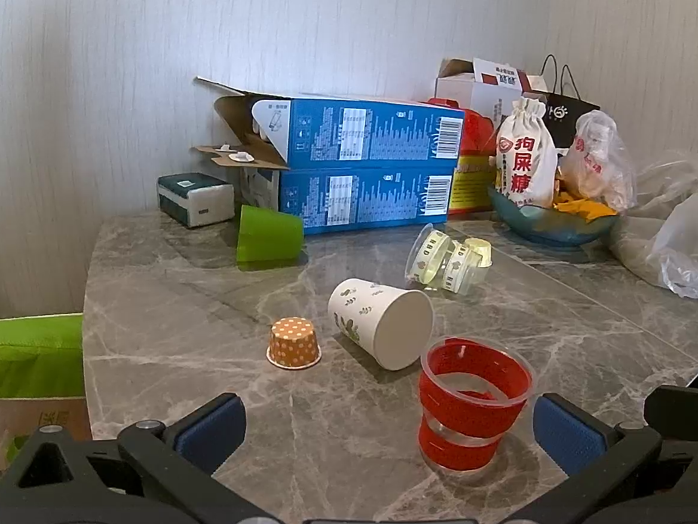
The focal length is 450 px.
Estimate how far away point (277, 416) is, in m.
0.32
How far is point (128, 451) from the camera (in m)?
0.08
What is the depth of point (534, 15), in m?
1.00
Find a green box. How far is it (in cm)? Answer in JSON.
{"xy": [18, 356], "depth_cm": 34.9}
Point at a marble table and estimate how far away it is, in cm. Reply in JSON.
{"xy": [180, 302], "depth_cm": 45.0}
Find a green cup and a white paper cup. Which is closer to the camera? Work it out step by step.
Green cup: pixel (269, 234), depth ≈ 53.3 cm
White paper cup: pixel (383, 320), depth ≈ 35.2 cm
Comparison: 35.2 < 53.3
Closer to the camera: white paper cup
